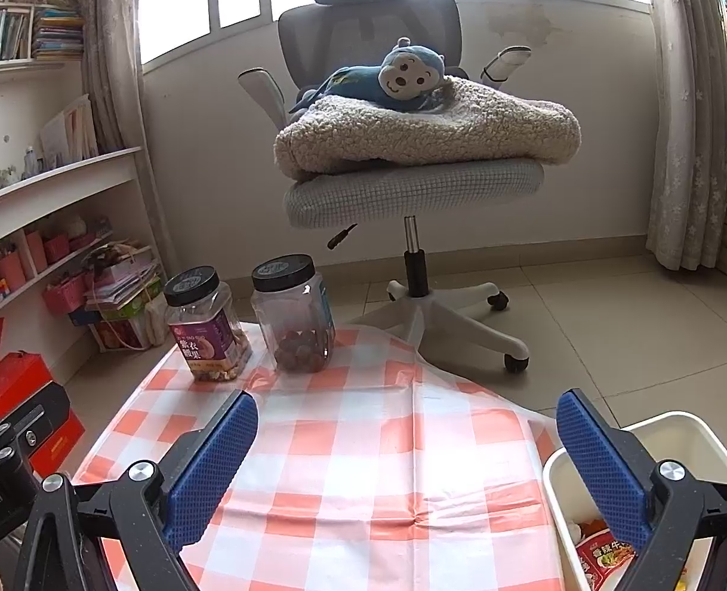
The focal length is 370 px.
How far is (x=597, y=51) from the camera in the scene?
94.3cm

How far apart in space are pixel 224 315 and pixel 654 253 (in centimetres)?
146.5

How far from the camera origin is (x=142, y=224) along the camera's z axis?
1324 millimetres

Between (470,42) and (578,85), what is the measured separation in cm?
43.4

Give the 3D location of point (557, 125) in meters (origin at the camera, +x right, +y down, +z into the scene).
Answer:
(0.335, -0.304, 0.536)

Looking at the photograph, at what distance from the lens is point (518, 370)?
0.823 meters

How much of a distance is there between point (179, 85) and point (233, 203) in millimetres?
564

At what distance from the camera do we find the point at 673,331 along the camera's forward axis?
0.791m

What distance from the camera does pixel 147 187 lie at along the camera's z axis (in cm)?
126.2

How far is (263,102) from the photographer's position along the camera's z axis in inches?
28.99

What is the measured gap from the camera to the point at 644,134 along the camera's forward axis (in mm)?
1038

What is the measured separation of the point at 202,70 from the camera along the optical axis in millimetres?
1146

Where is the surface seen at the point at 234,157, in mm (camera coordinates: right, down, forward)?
(-506, -523, 1288)

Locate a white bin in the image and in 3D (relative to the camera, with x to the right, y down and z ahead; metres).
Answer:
(696,440), at (0.386, 0.178, 0.275)

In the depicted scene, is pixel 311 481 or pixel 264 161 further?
pixel 264 161

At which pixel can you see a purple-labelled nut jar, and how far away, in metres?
(206, 324), 0.514 metres

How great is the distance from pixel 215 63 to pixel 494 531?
5.144 ft

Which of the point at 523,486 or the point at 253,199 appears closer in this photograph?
the point at 523,486

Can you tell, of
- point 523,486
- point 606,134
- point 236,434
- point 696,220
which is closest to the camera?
point 236,434
